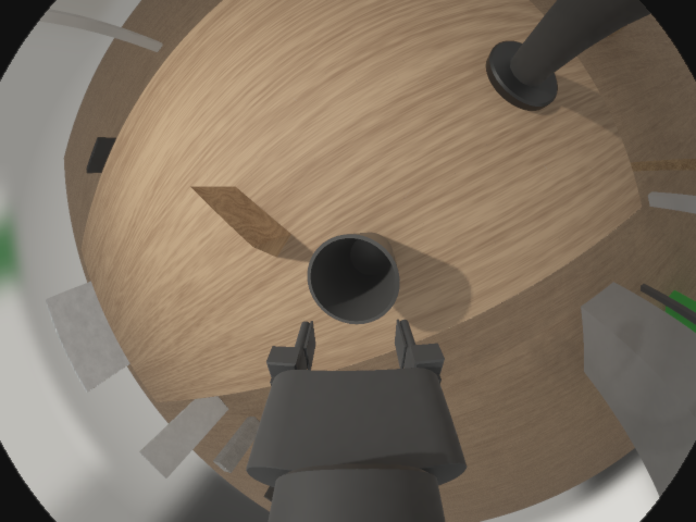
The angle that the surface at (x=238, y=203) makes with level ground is 90 degrees.
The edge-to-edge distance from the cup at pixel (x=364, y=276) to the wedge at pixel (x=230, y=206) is 6.4 centimetres.
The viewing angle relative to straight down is 20 degrees.
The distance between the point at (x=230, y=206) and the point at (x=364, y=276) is 17.1 centimetres.
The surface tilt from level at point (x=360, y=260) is 0 degrees.
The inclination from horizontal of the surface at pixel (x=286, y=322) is 0 degrees.
